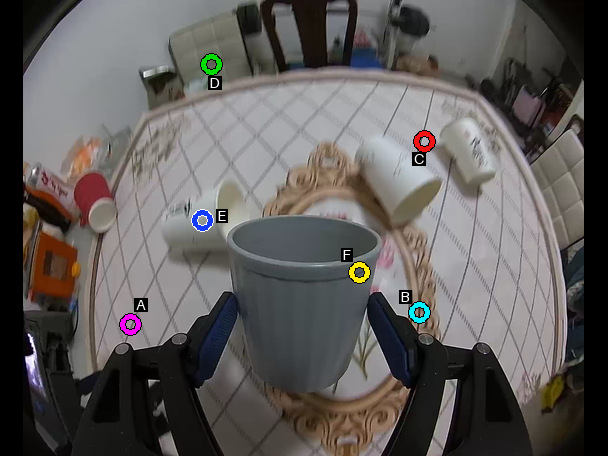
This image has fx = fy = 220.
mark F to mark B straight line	6.5 inches
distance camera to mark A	8.4 inches
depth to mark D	30.8 inches
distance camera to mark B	7.8 inches
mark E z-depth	7.3 inches
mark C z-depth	10.8 inches
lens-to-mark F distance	3.3 inches
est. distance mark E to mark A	8.0 inches
